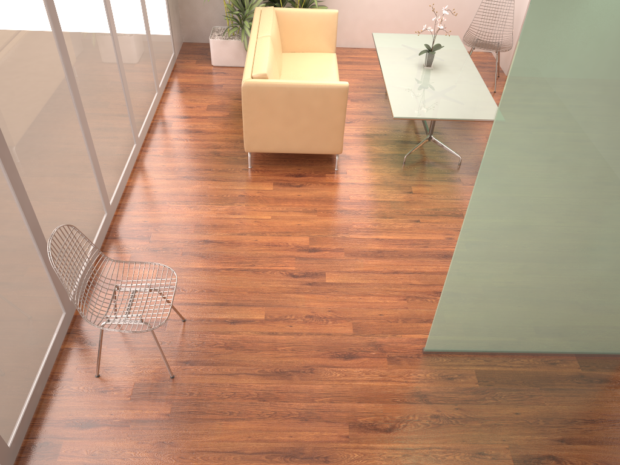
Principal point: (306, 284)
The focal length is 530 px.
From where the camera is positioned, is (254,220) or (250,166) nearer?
(254,220)

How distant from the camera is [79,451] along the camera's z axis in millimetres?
2845

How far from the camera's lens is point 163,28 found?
18.9 ft

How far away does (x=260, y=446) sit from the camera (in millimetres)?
2900

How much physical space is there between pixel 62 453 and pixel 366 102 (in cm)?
458

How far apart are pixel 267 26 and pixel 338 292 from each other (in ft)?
9.35

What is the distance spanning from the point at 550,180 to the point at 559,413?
1.43 metres

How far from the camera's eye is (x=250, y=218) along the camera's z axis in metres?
4.30

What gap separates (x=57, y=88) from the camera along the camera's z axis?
3207 mm

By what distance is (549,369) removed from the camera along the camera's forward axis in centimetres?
334

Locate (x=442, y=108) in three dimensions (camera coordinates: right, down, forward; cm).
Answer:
(117, -150, 455)

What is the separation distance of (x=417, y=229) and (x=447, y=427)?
1763mm

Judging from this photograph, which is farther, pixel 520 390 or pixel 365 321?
pixel 365 321

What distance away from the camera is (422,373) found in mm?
3281

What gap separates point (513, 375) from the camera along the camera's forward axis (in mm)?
3294

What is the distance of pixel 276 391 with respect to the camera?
3.15 m

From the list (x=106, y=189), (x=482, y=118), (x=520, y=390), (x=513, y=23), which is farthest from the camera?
(x=513, y=23)

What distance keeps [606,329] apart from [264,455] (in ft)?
7.13

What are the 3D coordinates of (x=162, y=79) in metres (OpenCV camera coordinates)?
(-1.54, -2.21, 5.74)

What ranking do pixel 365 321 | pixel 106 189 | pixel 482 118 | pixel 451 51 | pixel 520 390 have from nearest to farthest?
pixel 520 390
pixel 365 321
pixel 106 189
pixel 482 118
pixel 451 51

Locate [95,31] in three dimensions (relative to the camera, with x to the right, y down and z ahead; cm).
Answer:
(-149, -179, 379)

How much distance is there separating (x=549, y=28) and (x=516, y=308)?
1.59m

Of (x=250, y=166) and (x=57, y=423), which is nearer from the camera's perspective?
(x=57, y=423)
